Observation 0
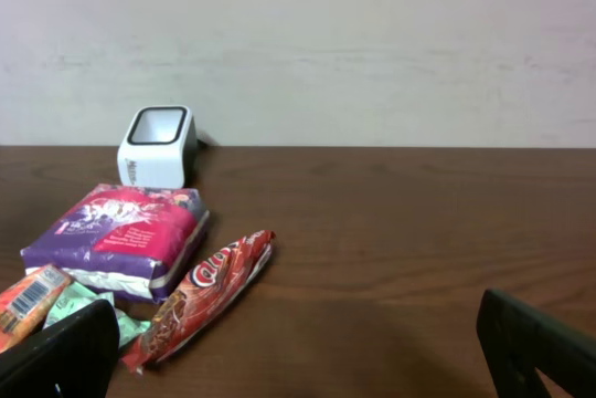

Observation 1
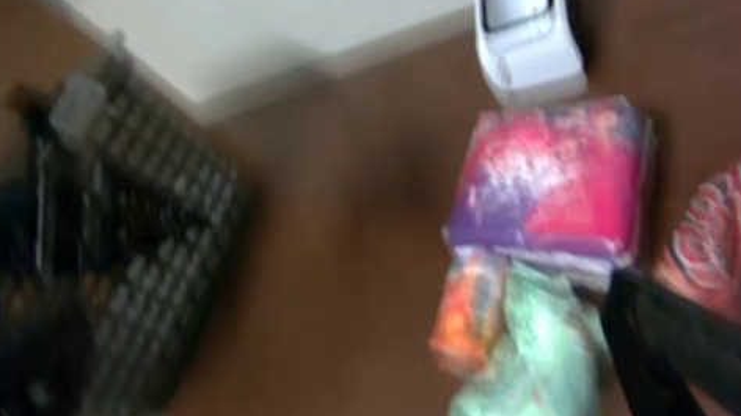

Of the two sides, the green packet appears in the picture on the right.
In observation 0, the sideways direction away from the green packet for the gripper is right.
